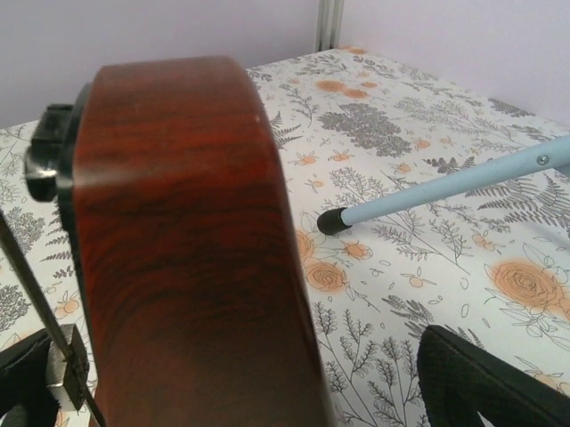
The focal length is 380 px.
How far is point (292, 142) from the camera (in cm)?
42.6
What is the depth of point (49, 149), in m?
0.052
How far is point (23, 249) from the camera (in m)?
0.312
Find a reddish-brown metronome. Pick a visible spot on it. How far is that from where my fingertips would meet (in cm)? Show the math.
Where the fingertips would meet: pixel (244, 352), depth ≈ 9.5 cm
Reddish-brown metronome: pixel (179, 231), depth ≈ 4.6 cm
Ahead = object depth - fingertip depth = 4.6 - 9.5 = -4.9 cm
Right of the fingertips ≈ -0.9 cm
Down from the fingertips ≈ -3.2 cm
Straight-line distance = sqrt(ahead^2 + right^2 + down^2) = sqrt((-4.9)^2 + (-0.9)^2 + (-3.2)^2) = 5.9 cm
